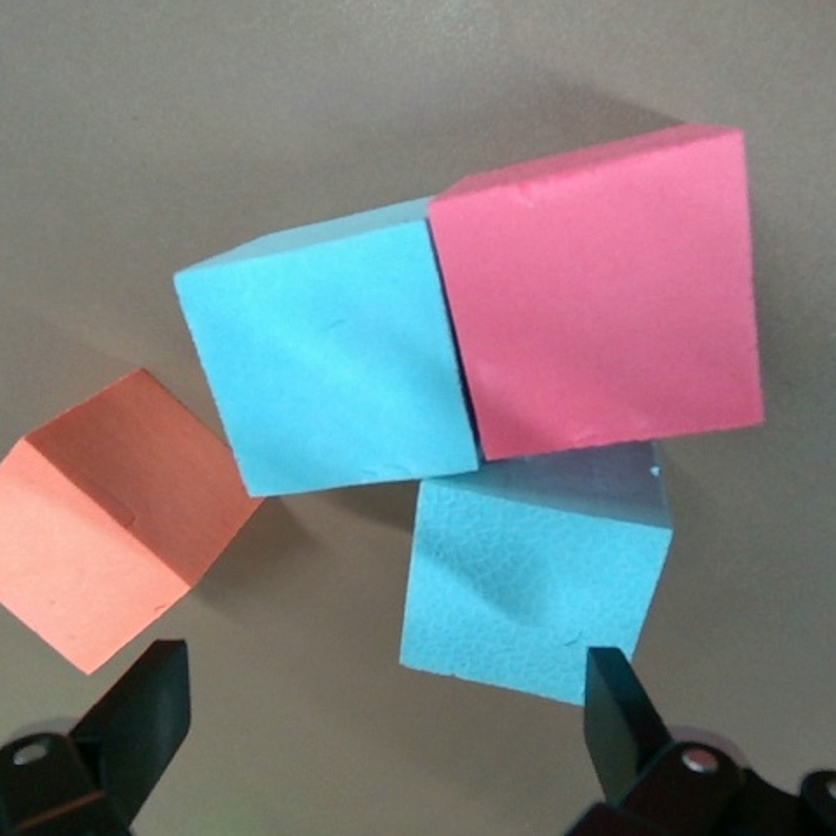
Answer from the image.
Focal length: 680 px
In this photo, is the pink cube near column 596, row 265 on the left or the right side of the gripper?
right
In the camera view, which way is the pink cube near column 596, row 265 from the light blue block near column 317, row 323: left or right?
right
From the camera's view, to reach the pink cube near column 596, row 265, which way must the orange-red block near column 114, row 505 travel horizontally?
right
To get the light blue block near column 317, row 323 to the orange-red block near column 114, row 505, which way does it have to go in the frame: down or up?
down
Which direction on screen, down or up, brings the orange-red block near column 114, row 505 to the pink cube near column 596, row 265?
up
